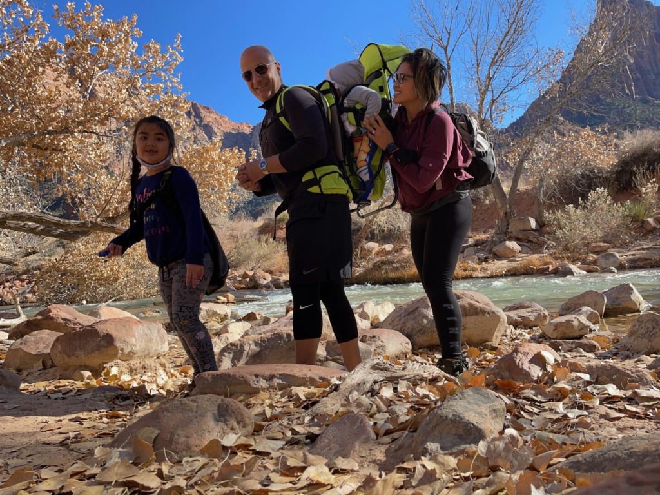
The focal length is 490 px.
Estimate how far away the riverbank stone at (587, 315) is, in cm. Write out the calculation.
Endpoints: (573, 310), (599, 323)
Physical span: about 30.9 cm
Apparent span = sqrt((599 - 573)^2 + (323 - 310)^2) = 29 px
Depth = focal length * physical span / apparent span = 490 * 30.9 / 29 = 522.1 cm
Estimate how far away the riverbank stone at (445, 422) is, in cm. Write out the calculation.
Endpoints: (386, 452), (506, 408)
Physical span: about 40.3 cm
Apparent span = sqrt((506 - 386)^2 + (452 - 408)^2) = 128 px
Depth = focal length * physical span / apparent span = 490 * 40.3 / 128 = 154.3 cm
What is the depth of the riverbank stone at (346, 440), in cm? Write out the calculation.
Endpoints: (312, 454), (367, 417)
Physical span: about 22.5 cm
Apparent span = sqrt((367 - 312)^2 + (454 - 417)^2) = 66 px
Depth = focal length * physical span / apparent span = 490 * 22.5 / 66 = 167.0 cm
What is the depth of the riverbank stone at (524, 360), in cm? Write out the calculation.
Endpoints: (500, 379), (546, 344)
Physical span: about 28.7 cm
Apparent span = sqrt((546 - 500)^2 + (379 - 344)^2) = 58 px
Depth = focal length * physical span / apparent span = 490 * 28.7 / 58 = 242.5 cm
